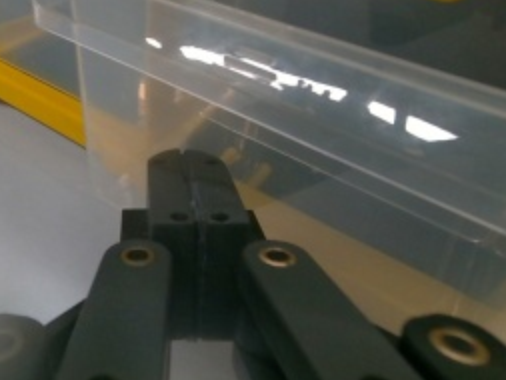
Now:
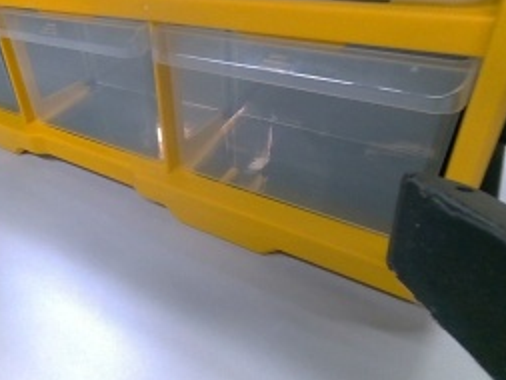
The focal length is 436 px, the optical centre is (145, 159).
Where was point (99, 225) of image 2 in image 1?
[48, 199]
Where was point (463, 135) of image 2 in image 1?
out of view
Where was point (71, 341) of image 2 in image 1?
out of view
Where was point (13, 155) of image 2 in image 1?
out of view
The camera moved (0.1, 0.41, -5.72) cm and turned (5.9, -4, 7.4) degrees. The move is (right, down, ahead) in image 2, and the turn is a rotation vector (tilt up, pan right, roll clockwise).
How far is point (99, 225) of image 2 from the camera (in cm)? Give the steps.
Match in image 1: (48, 199)
Lens distortion: small
Corrected for the turn = (48, 199) rotated by (-5.9, 4, -7.4) degrees = (87, 254)
Parallax in y = 254 − 225 = 29 px
Pixels from centre = 254 − 159 = 95 px
Depth = (focal length × move down − pixels from centre × move ahead) / parallax = (436 × 0.41 − 95 × (-5.72)) / 29 = (178.76 − (-543.4)) / 29 = 722.16 / 29 = 24.9 cm
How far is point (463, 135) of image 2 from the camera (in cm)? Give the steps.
Match in image 1: out of view, so can't triangulate
Depth by eye ≈ 13.1 cm
